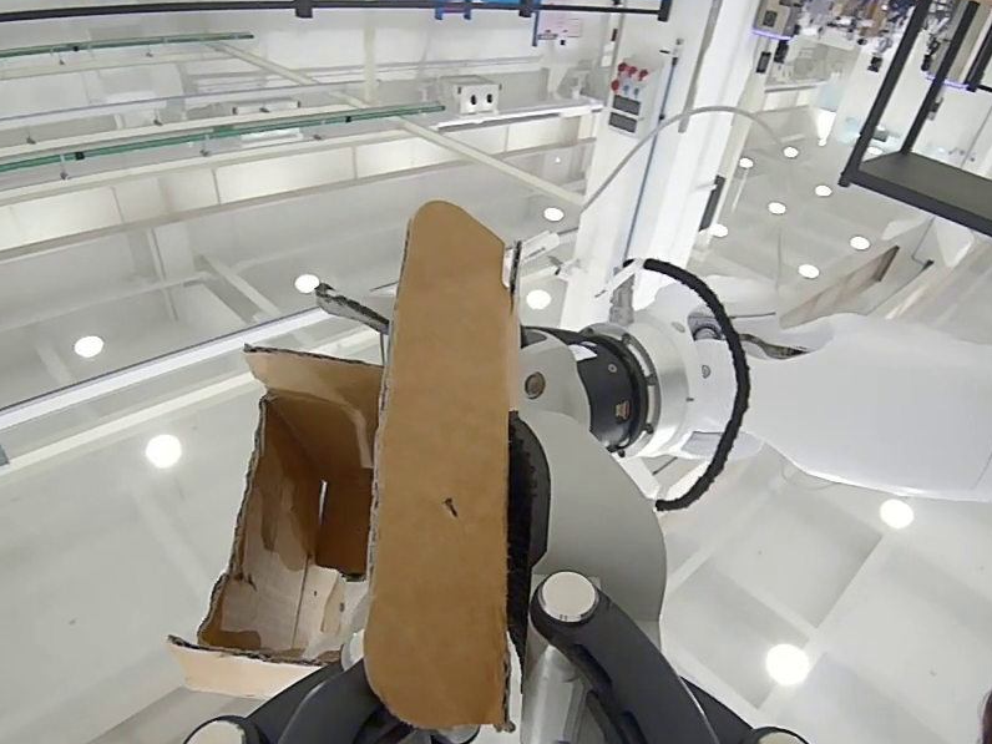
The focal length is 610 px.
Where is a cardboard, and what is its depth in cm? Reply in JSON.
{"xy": [439, 521], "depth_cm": 8.8}
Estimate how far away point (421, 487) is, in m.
0.090
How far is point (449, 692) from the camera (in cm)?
8.0
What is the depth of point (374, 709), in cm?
7.8
